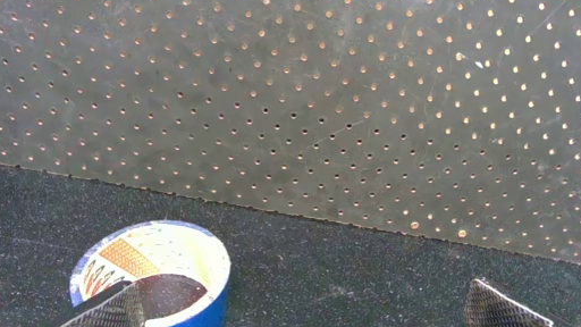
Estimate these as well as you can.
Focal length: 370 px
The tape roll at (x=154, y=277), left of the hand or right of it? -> Easy: left.
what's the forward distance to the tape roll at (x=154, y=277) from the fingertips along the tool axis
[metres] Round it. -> 0.12 m forward.
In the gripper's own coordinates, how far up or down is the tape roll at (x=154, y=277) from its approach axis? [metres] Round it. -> Move the gripper 0.12 m down.
